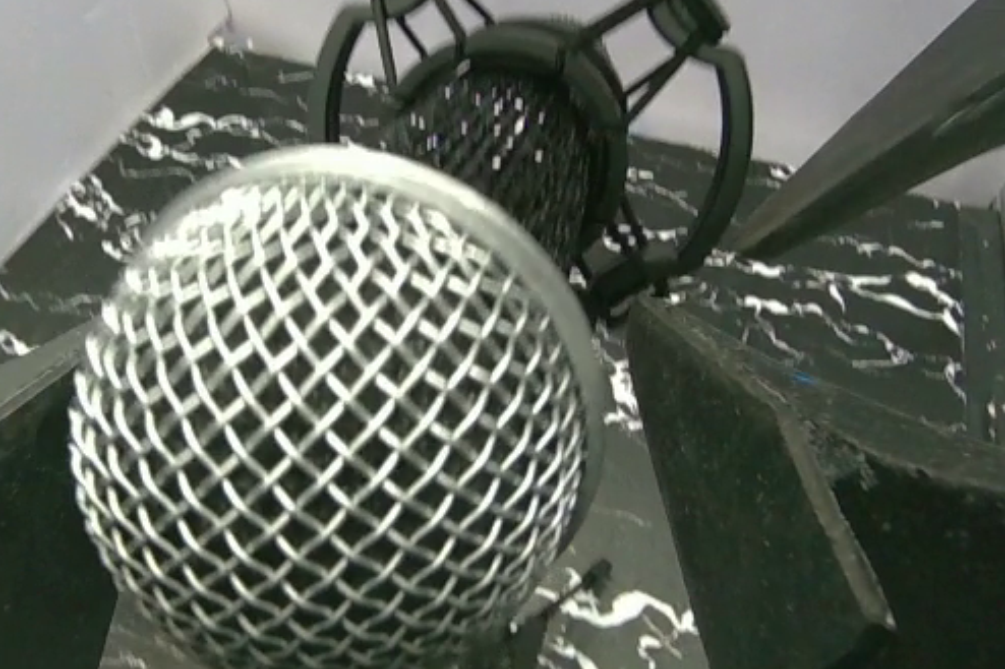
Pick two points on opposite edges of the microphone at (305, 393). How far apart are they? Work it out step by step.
True span ≈ 6.3 cm
Opposite edges: (71, 416), (601, 366)
Span in pixels = sqrt((601 - 71)^2 + (416 - 366)^2) = 532 px
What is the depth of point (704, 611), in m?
0.112
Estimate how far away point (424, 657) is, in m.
0.091
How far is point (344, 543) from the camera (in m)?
0.081
